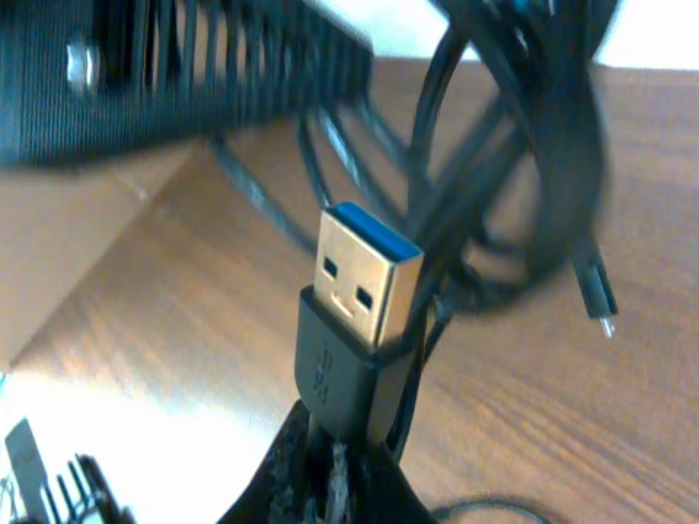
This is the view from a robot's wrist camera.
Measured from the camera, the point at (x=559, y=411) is 0.378 meters away.
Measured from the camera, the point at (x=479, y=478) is 0.380 meters away.
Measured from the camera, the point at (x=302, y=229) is 0.651 meters away.
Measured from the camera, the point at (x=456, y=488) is 0.383 meters away.
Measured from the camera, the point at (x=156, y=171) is 0.922 meters away.
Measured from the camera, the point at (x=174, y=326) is 0.671 meters away.
